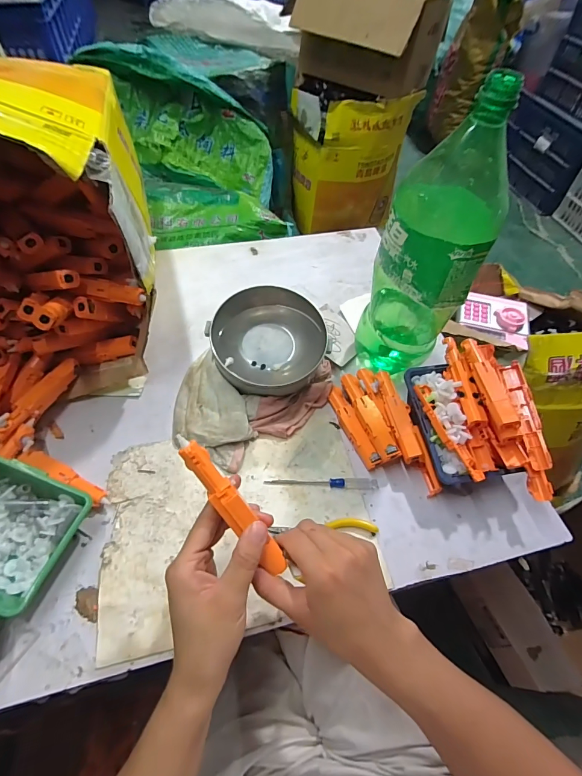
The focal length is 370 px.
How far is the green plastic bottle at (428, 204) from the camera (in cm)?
40.5
